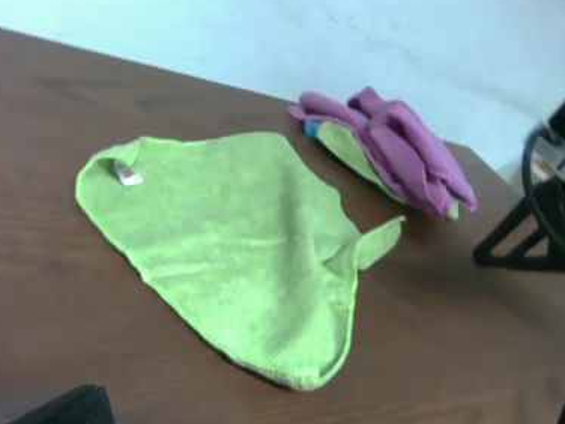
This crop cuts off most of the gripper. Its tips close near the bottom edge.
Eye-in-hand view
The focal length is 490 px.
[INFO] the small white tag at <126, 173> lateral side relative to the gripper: left
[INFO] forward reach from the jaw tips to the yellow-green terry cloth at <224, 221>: 33.0 centimeters
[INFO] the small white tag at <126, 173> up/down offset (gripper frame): down by 6.0 centimeters
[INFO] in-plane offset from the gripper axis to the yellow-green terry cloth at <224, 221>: left by 9.4 centimeters; down by 10.7 centimeters
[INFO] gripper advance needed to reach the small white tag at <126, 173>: 32.5 centimeters
